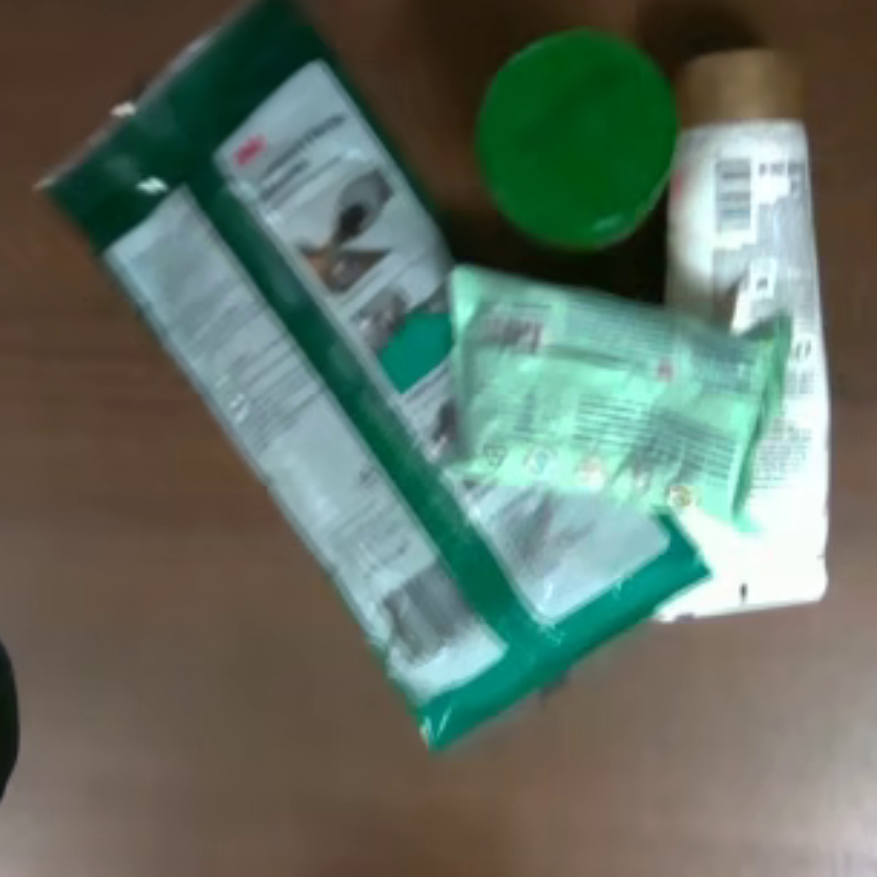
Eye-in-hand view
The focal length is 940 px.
Query: In this frame rotated by 180 degrees, is the barcode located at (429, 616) to the left or right of the pale green printed packet located at (613, 398)?
Result: right
Query: Is a left pan the correct fix for the pale green printed packet located at (613, 398) being off-centre?
Result: no
Query: If the barcode rested centered on top of the pale green printed packet located at (613, 398), would it hide the pale green printed packet located at (613, 398) from a camera looking straight down?
Result: no
Query: If you moved each item into the custom-cut foam slot meant for the other, which would drop in easily, the barcode or the pale green printed packet located at (613, 398)?
Result: the barcode
Query: If rows were numbered upward starting from the bottom edge, which of the barcode or the pale green printed packet located at (613, 398) would be in a lower-numbered row?
Result: the barcode
